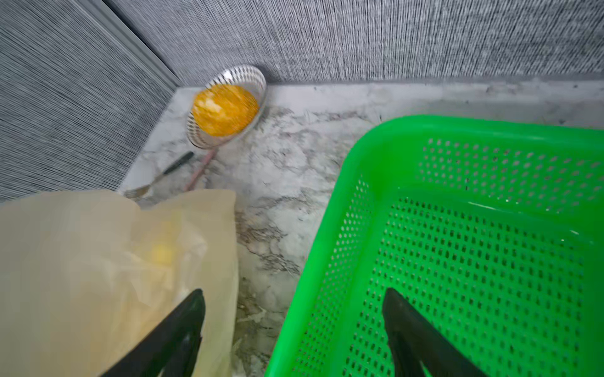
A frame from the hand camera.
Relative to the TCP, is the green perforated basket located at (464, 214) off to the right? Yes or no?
yes

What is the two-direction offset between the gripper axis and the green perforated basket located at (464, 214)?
19.5 cm right, then 5.1 cm down.

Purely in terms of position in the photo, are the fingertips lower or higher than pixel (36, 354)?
Higher.

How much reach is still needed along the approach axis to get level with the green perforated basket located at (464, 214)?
14.2 cm.

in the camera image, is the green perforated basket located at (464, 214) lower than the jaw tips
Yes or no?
No.

